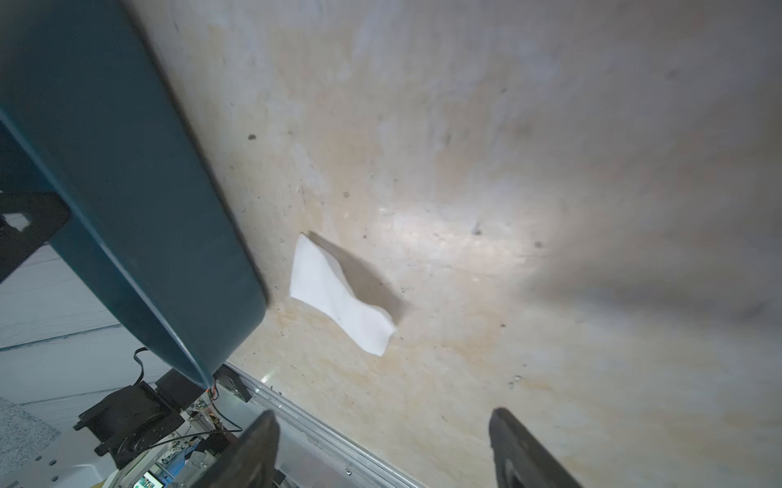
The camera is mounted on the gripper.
How should I move — left/right, up/down — so the gripper aims at the white wipe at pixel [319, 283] (cm)? A rough figure will do.
left: 4, up: 0
